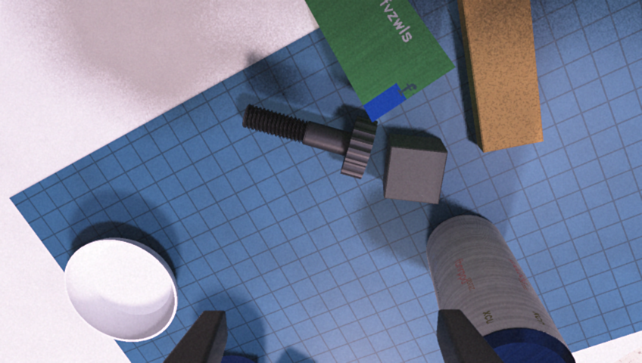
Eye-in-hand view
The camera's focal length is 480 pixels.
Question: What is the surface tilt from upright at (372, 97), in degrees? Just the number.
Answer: 48

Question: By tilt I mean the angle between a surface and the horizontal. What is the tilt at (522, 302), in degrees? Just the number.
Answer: 90

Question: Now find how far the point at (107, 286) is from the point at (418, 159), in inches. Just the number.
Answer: 10.2

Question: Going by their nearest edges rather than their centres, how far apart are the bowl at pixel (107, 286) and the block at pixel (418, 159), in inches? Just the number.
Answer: 6.5

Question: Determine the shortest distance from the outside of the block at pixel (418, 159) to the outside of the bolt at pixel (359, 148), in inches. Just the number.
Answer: 0.4

